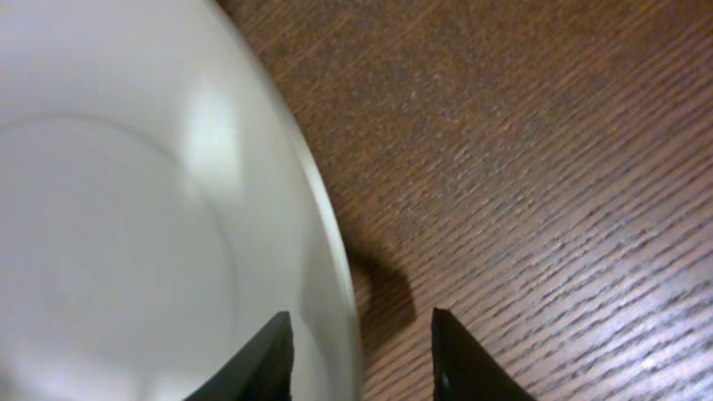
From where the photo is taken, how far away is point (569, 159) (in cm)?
10.2

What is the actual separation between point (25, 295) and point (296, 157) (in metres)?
0.108

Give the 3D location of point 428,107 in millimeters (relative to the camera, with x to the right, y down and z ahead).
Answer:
(22, -27, 107)

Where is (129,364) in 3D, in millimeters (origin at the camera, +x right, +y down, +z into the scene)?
(-74, 55, 118)

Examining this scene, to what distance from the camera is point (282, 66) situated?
4.41 inches

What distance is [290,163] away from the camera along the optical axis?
10.3 centimetres

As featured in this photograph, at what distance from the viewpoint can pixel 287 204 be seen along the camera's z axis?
10.4 centimetres

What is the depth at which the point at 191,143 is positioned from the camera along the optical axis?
0.357 ft

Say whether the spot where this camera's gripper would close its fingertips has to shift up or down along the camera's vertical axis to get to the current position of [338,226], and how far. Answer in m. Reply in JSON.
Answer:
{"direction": "up", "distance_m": 0.026}

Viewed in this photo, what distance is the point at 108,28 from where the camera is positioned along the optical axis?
106mm

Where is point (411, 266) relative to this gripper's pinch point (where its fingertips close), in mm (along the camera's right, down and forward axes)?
(18, -15, 14)

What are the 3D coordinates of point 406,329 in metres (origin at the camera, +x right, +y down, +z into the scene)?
(0.016, 0.039, 0.110)

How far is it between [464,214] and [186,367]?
10.0 centimetres

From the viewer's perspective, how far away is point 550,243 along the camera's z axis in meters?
0.104

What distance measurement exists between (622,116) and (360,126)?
74 mm

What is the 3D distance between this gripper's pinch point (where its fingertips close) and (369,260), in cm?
2.3

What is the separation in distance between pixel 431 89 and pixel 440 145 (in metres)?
0.017

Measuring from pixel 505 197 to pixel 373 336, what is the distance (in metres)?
0.057

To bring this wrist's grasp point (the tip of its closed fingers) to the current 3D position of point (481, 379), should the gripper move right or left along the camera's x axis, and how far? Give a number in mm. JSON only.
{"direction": "right", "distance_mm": 22}

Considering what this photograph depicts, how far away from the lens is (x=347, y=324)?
0.103 meters

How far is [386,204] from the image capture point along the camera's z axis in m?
0.109

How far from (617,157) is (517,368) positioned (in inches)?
2.65
